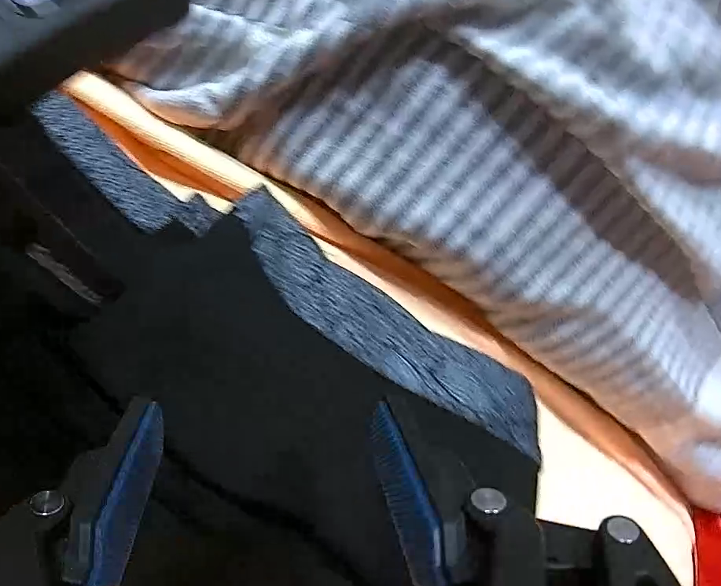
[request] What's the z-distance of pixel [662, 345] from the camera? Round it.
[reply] around 0.25 meters
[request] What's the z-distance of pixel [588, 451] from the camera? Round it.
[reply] around 0.34 meters
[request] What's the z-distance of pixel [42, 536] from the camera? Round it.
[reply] around 0.06 meters
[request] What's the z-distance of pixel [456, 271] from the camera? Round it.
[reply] around 0.27 meters
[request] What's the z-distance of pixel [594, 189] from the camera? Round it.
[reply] around 0.23 meters
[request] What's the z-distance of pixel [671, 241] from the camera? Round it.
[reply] around 0.23 meters
